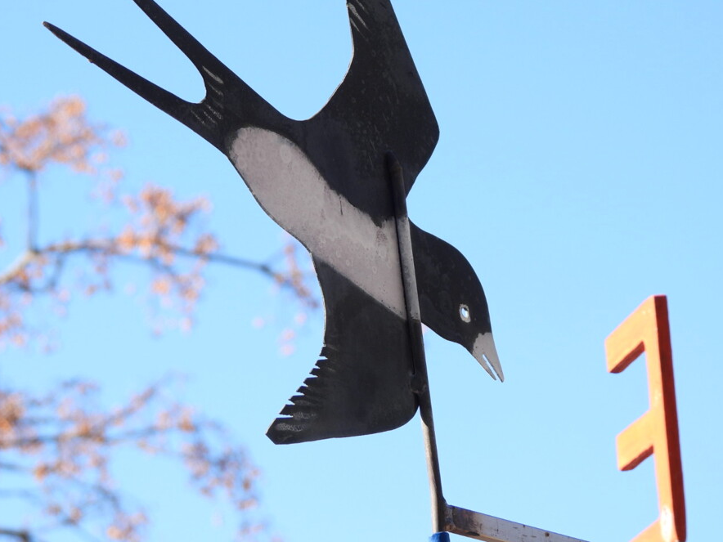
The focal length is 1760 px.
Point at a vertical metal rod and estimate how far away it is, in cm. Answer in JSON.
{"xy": [417, 342], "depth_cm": 165.9}
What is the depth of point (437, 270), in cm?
176.6
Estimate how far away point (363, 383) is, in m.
1.588
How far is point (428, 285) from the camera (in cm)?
174.9
